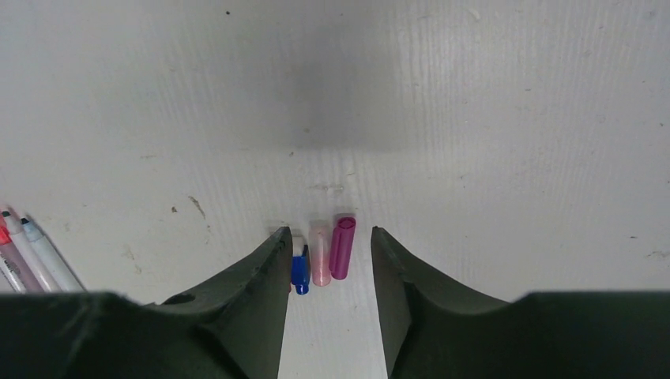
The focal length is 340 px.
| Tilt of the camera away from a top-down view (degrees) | 26 deg |
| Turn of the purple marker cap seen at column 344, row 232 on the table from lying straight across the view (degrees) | 83 deg |
